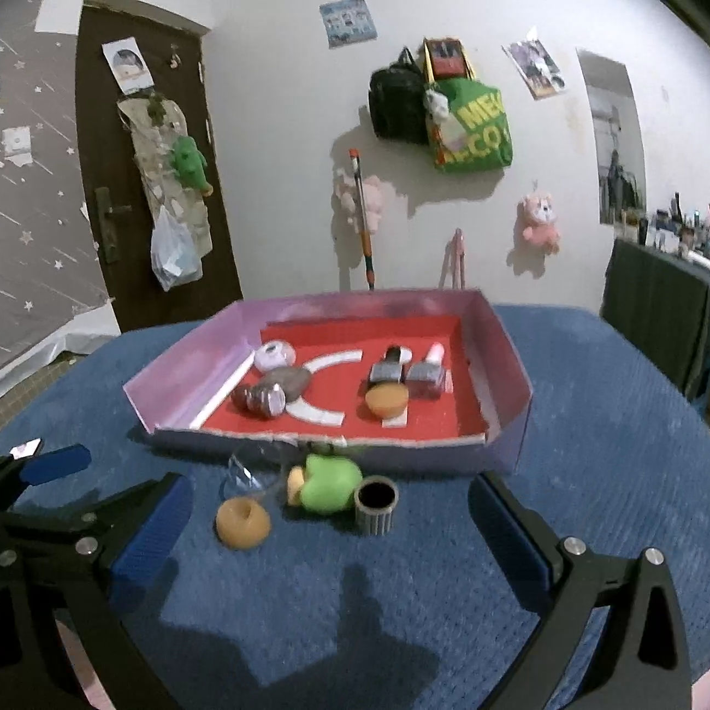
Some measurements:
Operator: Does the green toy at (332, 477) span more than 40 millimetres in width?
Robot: no
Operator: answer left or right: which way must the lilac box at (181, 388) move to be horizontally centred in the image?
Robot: right
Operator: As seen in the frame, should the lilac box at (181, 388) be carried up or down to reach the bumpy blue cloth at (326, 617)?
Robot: down
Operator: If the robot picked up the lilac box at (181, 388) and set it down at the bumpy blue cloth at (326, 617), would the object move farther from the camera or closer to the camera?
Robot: closer
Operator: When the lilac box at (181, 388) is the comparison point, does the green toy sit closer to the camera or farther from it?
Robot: closer
